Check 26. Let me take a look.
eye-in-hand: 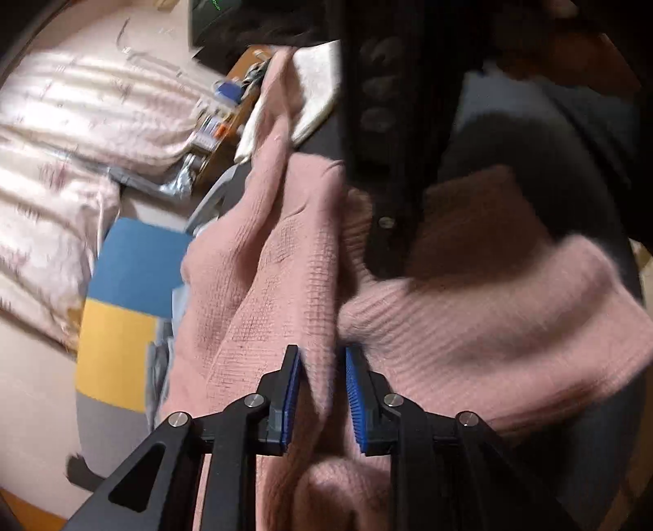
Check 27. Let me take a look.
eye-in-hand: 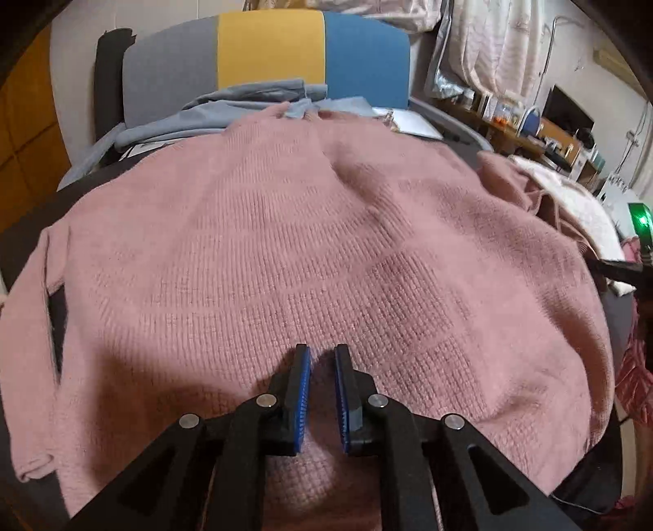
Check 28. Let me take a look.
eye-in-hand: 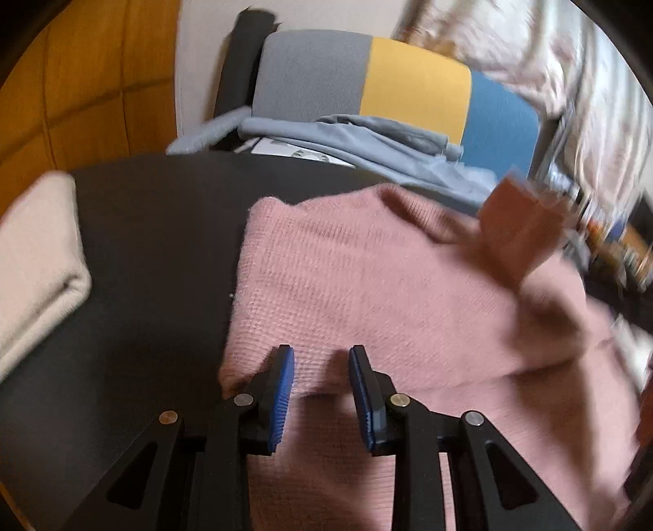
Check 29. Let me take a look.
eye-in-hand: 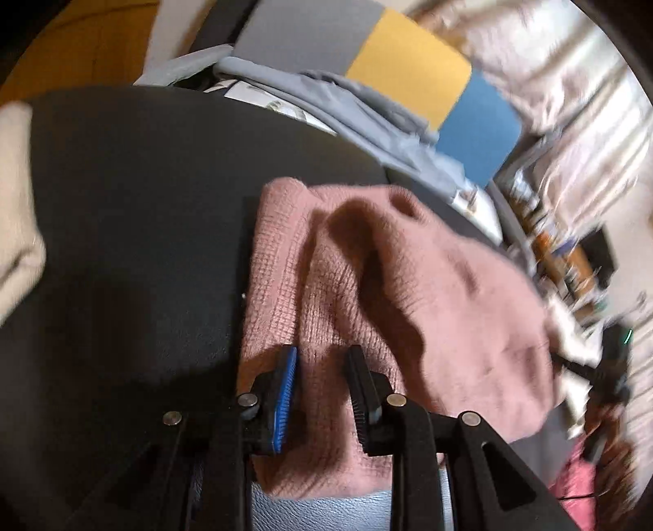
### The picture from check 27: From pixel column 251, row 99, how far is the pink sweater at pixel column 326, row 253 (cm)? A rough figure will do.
approx. 74 cm

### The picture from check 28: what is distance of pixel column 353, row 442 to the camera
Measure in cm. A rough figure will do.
approx. 11 cm

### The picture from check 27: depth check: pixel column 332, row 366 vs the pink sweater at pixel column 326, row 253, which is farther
the pink sweater at pixel column 326, row 253

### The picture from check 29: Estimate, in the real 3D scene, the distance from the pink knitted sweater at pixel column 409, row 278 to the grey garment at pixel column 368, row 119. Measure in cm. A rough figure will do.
approx. 61 cm

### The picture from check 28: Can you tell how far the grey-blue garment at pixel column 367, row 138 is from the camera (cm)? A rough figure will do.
approx. 61 cm

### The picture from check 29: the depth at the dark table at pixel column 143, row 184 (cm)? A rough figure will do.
approx. 15 cm

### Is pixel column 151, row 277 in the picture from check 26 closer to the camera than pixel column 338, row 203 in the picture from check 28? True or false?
false

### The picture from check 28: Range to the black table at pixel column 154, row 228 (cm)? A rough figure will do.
approx. 21 cm

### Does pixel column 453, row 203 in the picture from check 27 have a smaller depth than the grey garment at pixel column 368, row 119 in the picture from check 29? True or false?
true

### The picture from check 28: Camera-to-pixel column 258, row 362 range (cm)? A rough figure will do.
approx. 12 cm

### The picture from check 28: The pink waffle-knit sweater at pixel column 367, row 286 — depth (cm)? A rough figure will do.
approx. 16 cm

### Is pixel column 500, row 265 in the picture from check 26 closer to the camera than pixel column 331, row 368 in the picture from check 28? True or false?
true

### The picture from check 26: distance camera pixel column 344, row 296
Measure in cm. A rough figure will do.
approx. 14 cm

